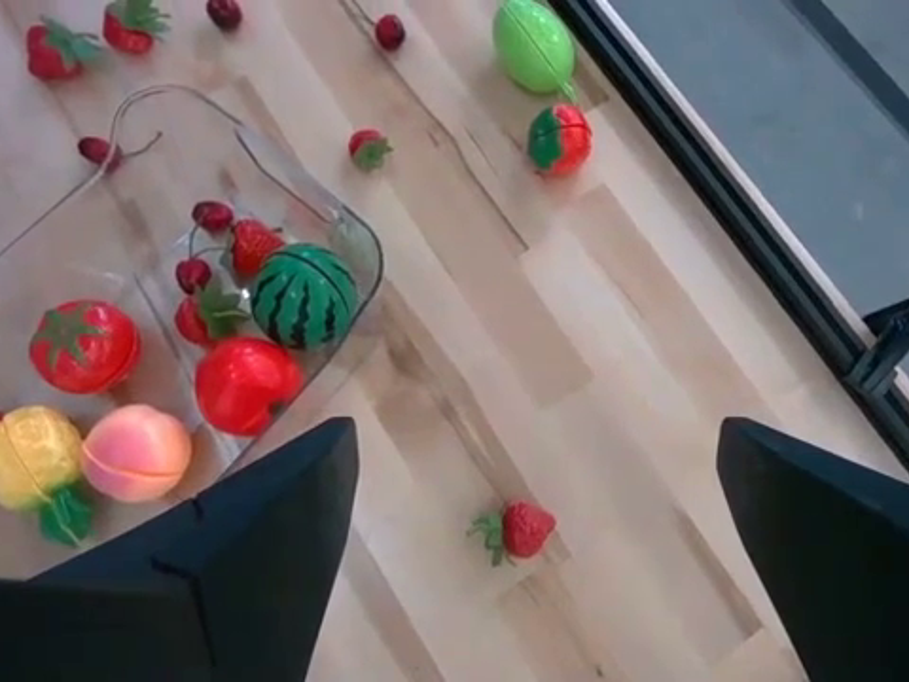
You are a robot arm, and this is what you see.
Estimate the straight-line distance from the gripper tips to the strawberry near (523, 527). Roughly is fine. Spell it out.

Twenty-six centimetres

